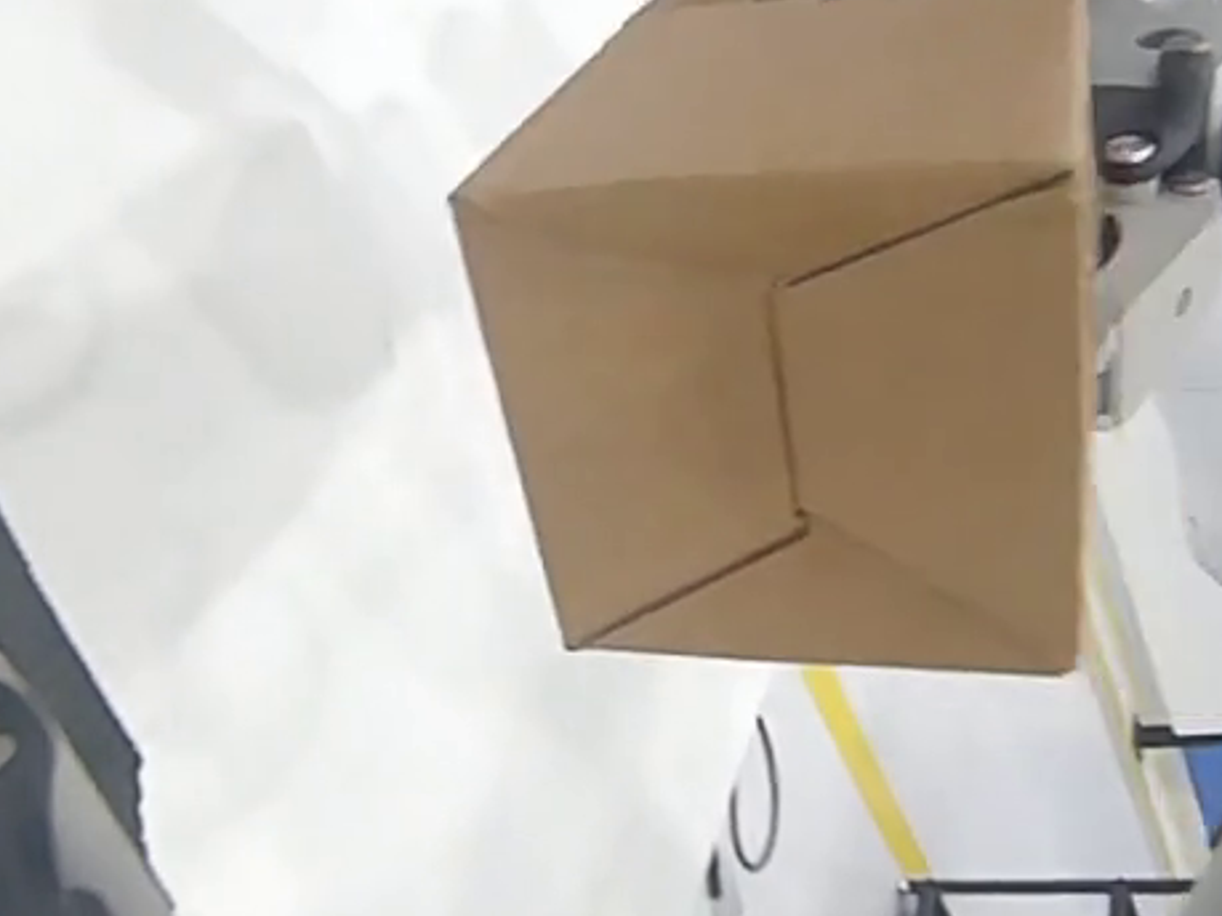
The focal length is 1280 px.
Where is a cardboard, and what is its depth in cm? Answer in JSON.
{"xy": [786, 264], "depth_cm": 15.7}
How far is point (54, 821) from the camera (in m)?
0.075
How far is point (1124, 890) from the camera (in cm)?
212.6
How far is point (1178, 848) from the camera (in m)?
3.801
